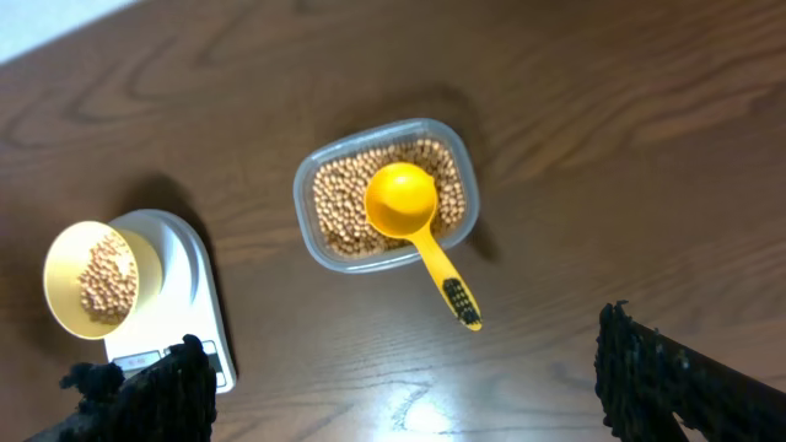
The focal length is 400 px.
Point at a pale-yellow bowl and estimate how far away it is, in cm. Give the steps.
Pixel: (82, 235)
Endpoints: (51, 310), (143, 239)
Apparent span = sqrt((143 - 51)^2 + (310 - 239)^2) = 116 px
True span: about 12.0 cm
Depth = focal length * true span / apparent span = 400 * 12.0 / 116 = 41.4 cm
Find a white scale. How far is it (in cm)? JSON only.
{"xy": [184, 312], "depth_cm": 44.0}
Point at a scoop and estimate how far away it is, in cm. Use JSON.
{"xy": [399, 190], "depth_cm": 35.5}
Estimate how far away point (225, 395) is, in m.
0.459
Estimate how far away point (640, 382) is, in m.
0.071
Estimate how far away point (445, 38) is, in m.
0.415
